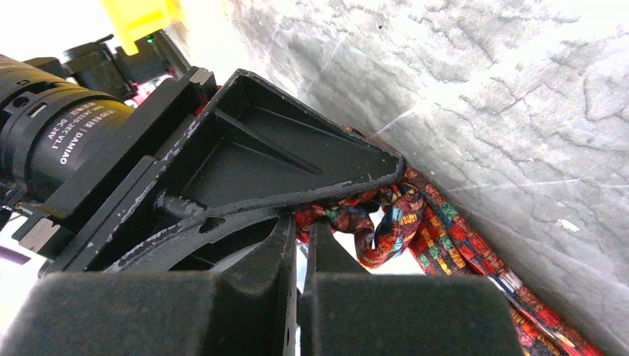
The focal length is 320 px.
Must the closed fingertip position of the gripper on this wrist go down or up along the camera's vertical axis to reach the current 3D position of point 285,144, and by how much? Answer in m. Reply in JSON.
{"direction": "up", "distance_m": 0.032}

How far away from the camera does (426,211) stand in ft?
0.447

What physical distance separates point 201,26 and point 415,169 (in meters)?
0.249

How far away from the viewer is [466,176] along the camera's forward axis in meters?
0.113

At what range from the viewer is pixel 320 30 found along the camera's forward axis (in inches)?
5.51

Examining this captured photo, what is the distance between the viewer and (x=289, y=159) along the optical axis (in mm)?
131

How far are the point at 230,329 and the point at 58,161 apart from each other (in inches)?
5.01

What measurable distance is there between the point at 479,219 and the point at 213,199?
0.331 ft

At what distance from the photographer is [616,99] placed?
66 mm

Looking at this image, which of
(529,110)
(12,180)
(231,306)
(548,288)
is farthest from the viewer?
(12,180)

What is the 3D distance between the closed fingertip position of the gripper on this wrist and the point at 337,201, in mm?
18

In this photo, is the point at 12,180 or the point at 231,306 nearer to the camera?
the point at 231,306

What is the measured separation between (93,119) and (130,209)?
53 millimetres

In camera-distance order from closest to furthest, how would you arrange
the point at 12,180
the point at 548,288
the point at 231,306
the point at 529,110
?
the point at 231,306
the point at 529,110
the point at 548,288
the point at 12,180

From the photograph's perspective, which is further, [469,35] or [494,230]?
[494,230]

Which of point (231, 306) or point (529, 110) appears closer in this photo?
point (231, 306)

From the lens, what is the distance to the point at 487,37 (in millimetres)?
81

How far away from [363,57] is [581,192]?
83mm

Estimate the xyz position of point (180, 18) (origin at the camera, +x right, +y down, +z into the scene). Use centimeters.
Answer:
(-14.7, -16.7, 33.7)

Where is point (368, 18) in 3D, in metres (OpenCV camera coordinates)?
(0.017, -0.055, 0.112)

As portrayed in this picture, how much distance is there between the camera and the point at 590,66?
66mm

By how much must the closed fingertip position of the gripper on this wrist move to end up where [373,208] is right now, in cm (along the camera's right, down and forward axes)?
(3.1, -0.3, 0.6)

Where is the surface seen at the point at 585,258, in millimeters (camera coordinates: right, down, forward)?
(76, 23, 91)

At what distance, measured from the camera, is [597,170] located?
0.250 feet

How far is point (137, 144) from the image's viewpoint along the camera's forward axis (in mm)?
117

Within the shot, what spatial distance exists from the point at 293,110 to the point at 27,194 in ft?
0.391

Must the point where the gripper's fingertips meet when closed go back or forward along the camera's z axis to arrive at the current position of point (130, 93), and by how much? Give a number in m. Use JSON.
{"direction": "forward", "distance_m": 0.329}
